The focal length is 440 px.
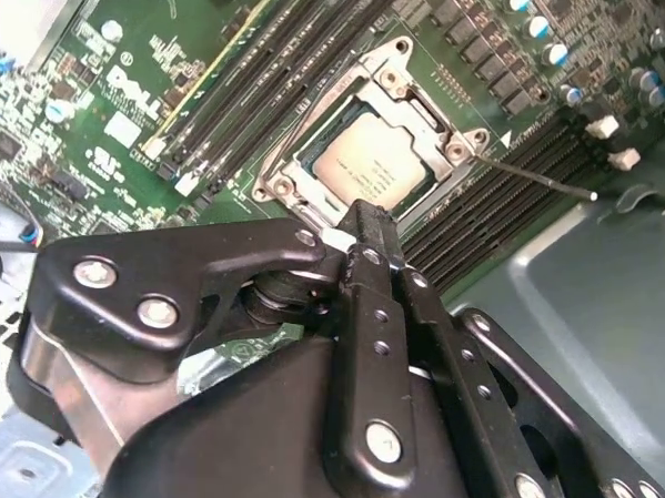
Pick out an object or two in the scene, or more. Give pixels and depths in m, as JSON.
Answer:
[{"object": "thin socket lever", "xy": [541, 179], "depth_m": 0.215}, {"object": "dark square metal-framed socket", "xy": [403, 67], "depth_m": 0.195}]

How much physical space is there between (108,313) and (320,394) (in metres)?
0.036

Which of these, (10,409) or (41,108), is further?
(41,108)

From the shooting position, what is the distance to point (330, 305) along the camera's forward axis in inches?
4.51

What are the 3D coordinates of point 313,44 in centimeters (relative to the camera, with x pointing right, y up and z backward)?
(-0.8, 8.9, -19.1)

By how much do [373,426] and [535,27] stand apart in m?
0.186

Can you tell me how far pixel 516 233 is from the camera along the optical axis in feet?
0.767

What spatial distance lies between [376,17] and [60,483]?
0.251 meters

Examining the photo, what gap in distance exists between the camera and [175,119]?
0.200 metres

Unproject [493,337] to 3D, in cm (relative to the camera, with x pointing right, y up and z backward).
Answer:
(4.2, -2.3, -11.2)

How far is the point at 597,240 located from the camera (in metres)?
0.210

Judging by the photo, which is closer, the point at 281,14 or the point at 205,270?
the point at 205,270

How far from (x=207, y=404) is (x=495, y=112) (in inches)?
7.62

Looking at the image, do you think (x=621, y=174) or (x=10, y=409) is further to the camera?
(x=621, y=174)

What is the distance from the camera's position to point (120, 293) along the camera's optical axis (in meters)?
0.068

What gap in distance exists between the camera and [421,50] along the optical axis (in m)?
0.195

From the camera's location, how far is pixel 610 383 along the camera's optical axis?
0.158 metres

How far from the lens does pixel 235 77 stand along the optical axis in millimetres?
195
